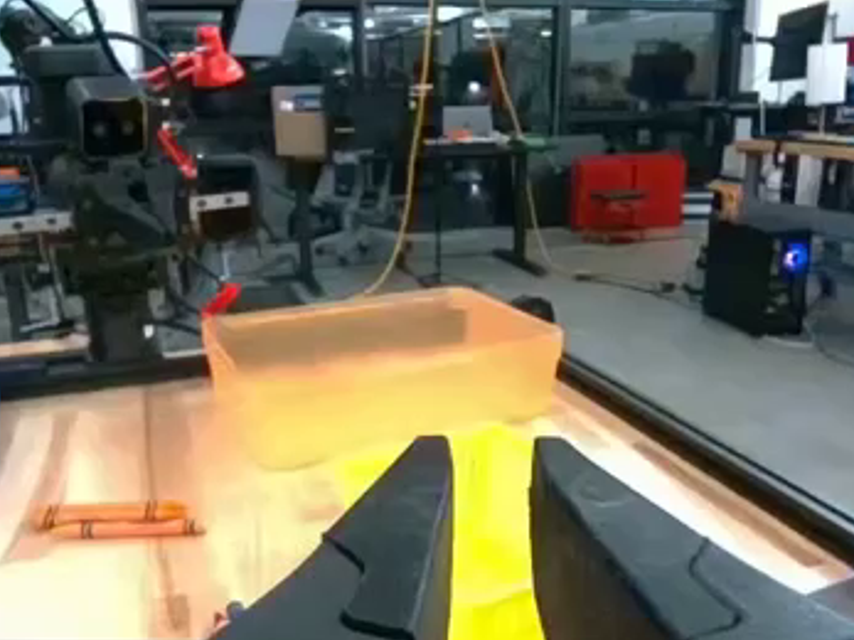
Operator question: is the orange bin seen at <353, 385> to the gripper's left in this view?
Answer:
Yes
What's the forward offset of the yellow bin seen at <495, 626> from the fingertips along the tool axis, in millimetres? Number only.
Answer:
176
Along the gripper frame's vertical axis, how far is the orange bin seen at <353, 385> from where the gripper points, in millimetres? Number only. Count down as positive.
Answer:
162
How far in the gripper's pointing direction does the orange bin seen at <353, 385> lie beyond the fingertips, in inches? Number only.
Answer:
16.3
